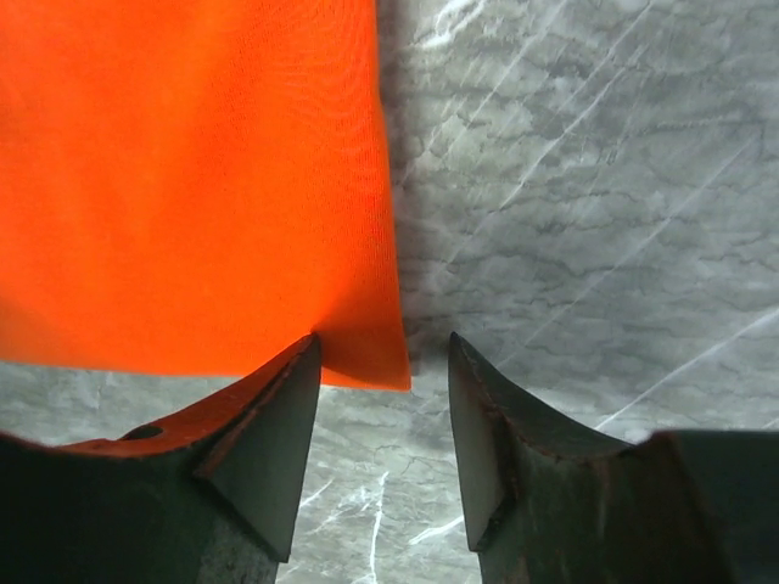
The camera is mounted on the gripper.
**How far is the fingertip position from the orange cloth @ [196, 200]? A rough figure will do. Answer in a sentence.**
Distance is 7 centimetres.

